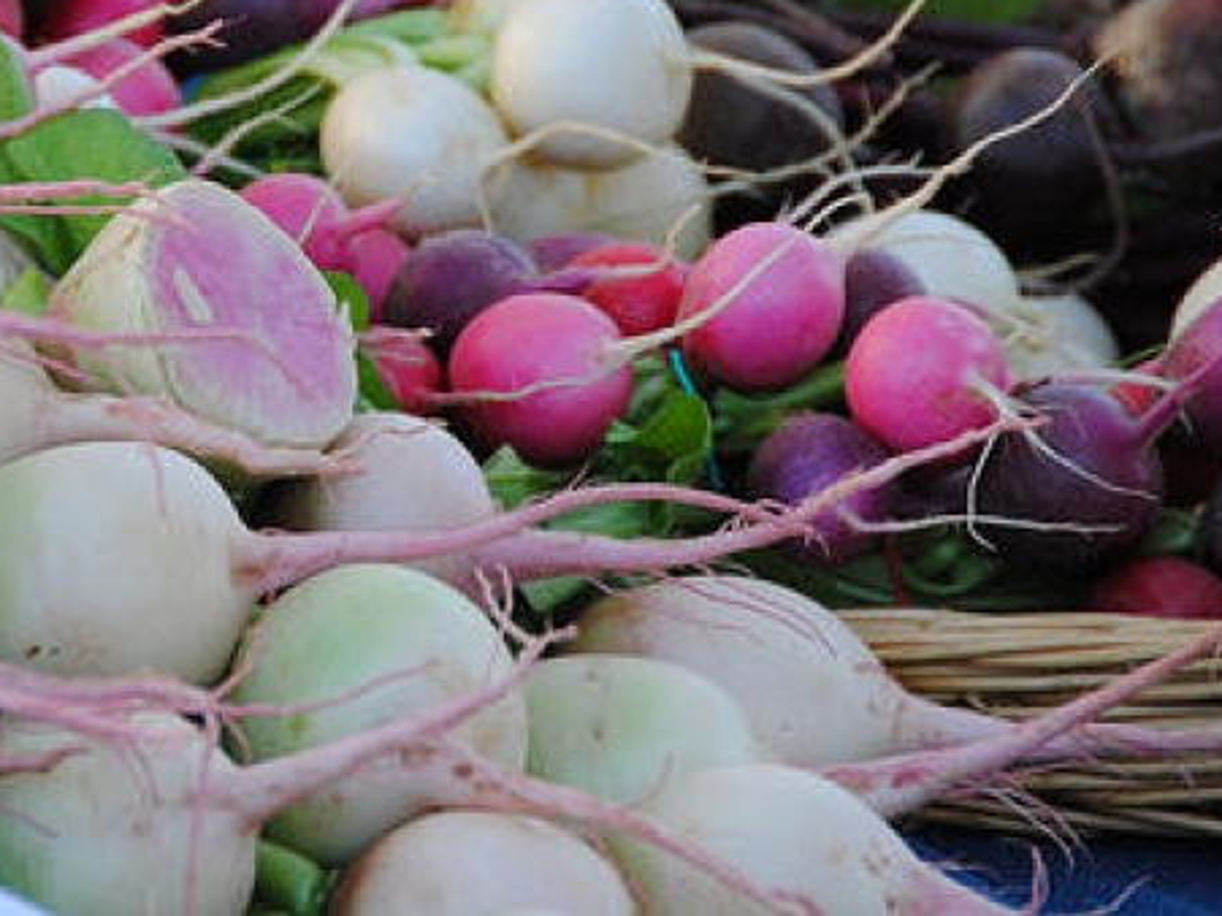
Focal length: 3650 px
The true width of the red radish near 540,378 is 40mm.
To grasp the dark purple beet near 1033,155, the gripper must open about 51mm.
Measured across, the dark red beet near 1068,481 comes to 43mm.
